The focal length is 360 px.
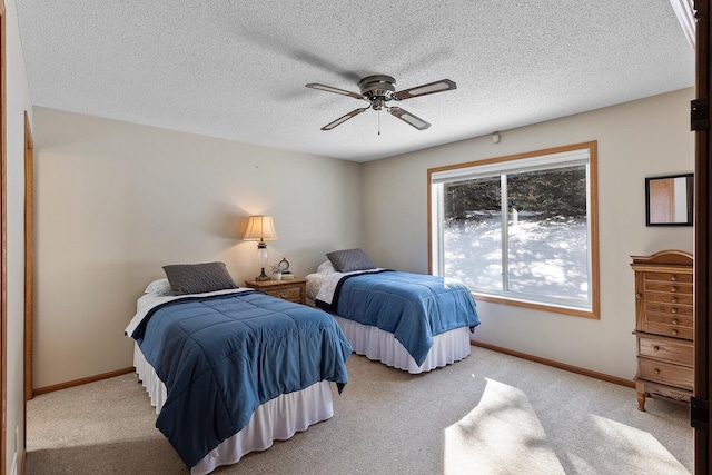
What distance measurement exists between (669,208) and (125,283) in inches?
193

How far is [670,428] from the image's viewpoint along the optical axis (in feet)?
7.93

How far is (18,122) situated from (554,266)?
4382 millimetres

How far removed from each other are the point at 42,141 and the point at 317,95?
2.47 metres

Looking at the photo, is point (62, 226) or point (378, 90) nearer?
point (378, 90)

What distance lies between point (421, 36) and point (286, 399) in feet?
7.93

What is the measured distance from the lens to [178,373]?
205cm

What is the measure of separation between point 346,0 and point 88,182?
301cm

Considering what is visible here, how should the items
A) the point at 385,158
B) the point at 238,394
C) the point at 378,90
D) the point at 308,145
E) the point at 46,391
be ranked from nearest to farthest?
the point at 238,394 < the point at 378,90 < the point at 46,391 < the point at 308,145 < the point at 385,158

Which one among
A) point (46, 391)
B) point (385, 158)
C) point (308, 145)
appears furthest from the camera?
point (385, 158)

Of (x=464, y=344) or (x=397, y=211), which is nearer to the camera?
(x=464, y=344)

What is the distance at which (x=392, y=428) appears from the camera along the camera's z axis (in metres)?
2.47

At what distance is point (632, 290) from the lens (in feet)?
10.2

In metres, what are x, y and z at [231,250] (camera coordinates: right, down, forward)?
(-1.50, 0.16, 4.29)

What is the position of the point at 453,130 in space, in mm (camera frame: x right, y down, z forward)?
(1072, -1177, 3914)

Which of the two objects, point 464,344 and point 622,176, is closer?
point 622,176

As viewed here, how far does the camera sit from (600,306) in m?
3.29

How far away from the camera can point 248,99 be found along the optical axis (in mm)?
2973

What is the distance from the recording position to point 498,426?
2488 mm

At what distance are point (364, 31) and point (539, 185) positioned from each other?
2715 millimetres

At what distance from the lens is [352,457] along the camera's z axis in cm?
216

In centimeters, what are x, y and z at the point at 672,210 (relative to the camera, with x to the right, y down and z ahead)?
(252, -21, 283)

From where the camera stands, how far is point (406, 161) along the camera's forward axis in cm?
505
